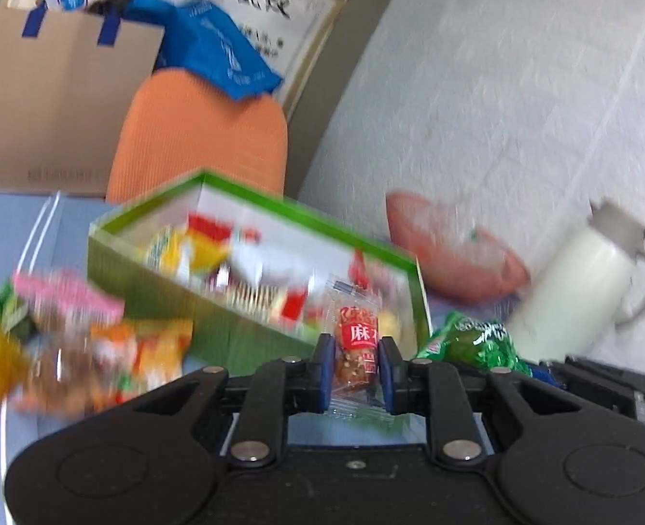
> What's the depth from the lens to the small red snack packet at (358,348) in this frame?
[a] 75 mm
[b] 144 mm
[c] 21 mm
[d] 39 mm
b
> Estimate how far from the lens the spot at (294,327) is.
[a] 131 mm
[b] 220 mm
b
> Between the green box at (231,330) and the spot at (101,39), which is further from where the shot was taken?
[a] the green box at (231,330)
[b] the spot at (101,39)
b
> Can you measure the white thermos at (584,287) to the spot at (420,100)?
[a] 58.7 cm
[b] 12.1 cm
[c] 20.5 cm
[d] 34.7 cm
a
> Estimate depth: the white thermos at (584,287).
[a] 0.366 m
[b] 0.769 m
a
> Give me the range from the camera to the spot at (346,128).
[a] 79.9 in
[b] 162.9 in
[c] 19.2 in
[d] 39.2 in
d
